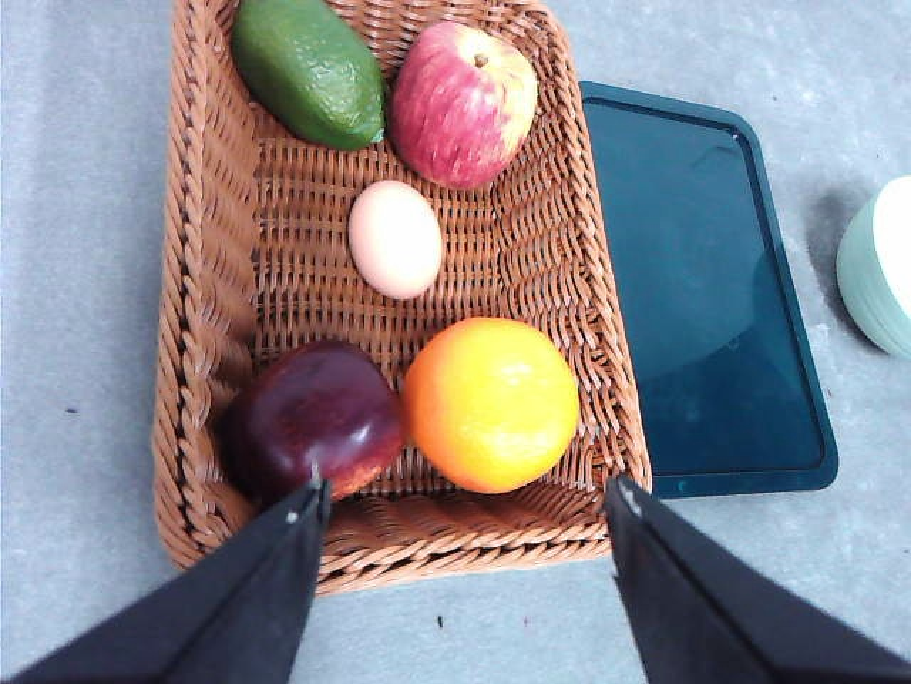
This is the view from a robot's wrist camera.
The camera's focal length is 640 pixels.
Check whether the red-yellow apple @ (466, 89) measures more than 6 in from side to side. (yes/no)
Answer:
No.
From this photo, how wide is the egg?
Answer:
1.7 in or so.
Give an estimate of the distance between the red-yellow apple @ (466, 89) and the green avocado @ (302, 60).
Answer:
I get 2.9 in.
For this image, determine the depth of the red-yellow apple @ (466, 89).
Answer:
Somewhere near 11.7 in.
